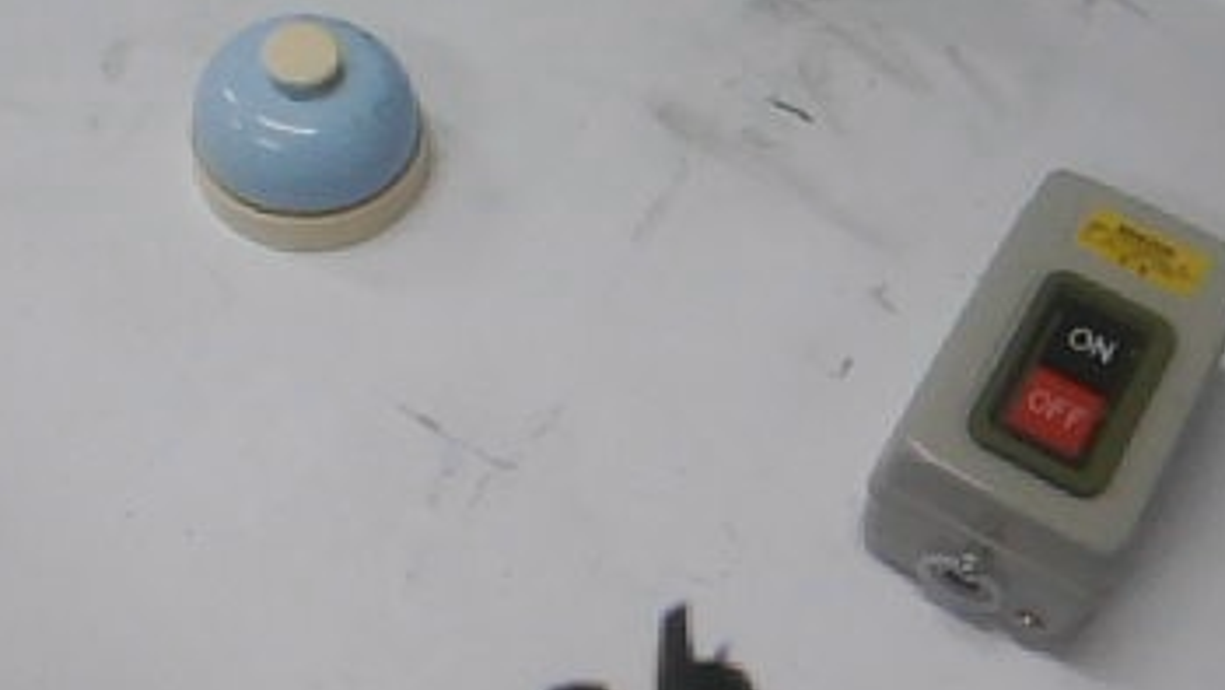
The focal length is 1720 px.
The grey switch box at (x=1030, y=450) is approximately 5 cm in width.
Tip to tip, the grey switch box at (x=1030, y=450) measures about 11 cm.
